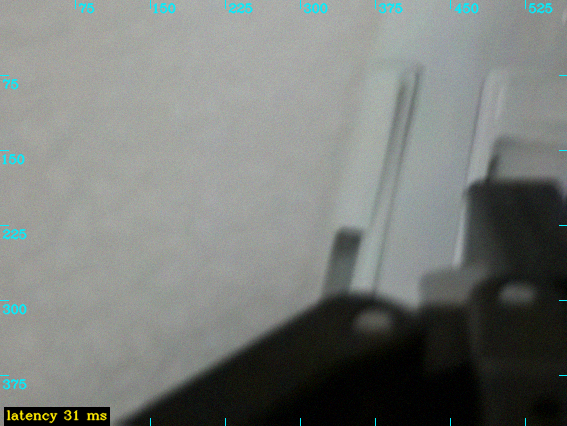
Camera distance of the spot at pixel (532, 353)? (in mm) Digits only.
111
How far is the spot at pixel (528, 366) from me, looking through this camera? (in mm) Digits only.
106
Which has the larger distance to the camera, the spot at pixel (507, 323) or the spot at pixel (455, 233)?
spot at pixel (455, 233)
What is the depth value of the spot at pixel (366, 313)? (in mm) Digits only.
120
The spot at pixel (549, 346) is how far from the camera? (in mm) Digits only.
114
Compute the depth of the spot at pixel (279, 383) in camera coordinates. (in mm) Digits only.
109
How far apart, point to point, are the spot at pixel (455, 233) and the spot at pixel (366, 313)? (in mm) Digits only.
75
